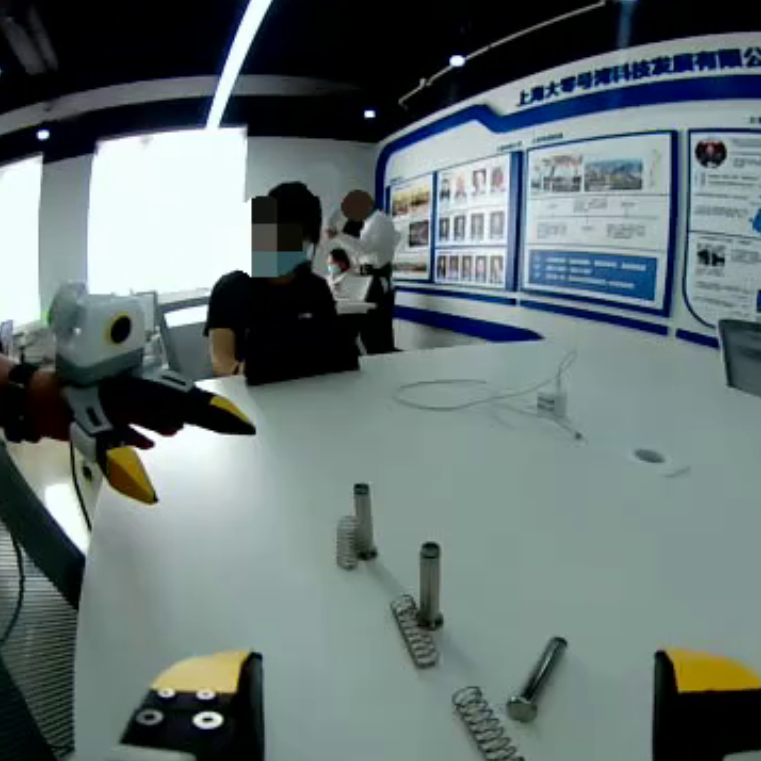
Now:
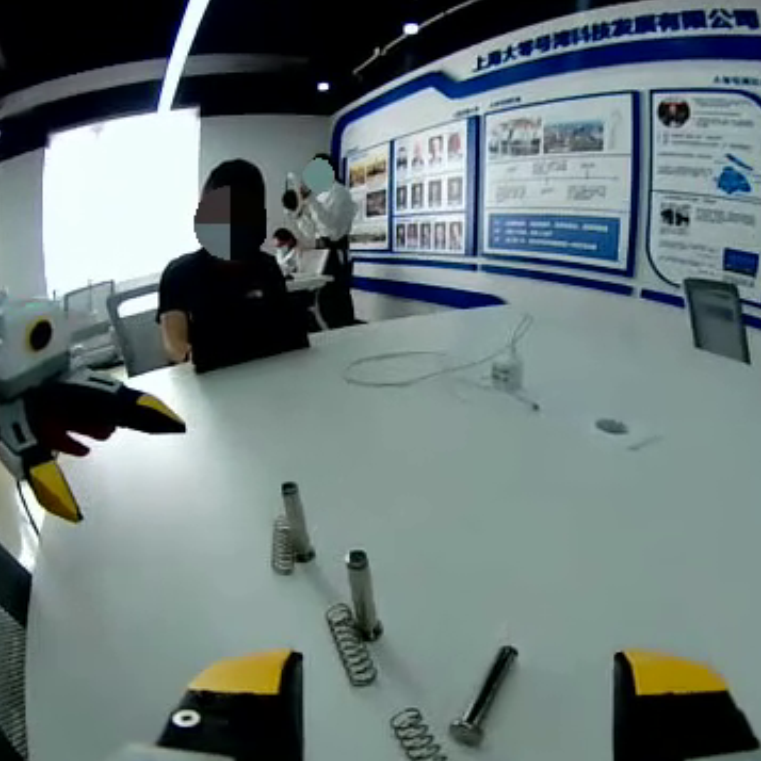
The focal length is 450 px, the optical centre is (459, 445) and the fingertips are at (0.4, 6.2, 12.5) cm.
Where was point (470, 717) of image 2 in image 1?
[525, 696]
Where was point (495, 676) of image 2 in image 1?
[547, 663]
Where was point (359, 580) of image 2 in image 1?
[427, 571]
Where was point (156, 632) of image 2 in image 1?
[220, 614]
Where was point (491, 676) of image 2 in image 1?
[543, 663]
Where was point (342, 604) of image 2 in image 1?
[406, 595]
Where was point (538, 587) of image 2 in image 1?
[583, 591]
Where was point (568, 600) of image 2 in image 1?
[610, 603]
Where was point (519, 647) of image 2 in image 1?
[567, 639]
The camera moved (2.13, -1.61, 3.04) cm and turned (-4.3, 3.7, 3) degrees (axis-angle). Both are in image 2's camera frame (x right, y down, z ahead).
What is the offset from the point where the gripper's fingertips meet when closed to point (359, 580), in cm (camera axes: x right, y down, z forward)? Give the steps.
Match in image 1: (427, 571)
Lens distortion: too large to triangulate
Depth: about 21.4 cm
Right of the camera: about -5.0 cm
Down from the camera: about 6.8 cm
Offset = (right, down, depth) - fingertips = (-5.0, 6.8, 21.4) - (0.4, 6.2, 12.5) = (-5.4, 0.6, 8.9) cm
Between the fingers? no
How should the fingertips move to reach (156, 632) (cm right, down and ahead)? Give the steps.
Match in image 1: (220, 614)
Lens distortion: too large to triangulate
Depth: about 21.5 cm
Right of the camera: about -18.8 cm
Down from the camera: about 11.6 cm
Offset = (right, down, depth) - fingertips = (-18.8, 11.6, 21.5) - (0.4, 6.2, 12.5) = (-19.2, 5.4, 9.0) cm
Between the fingers? no
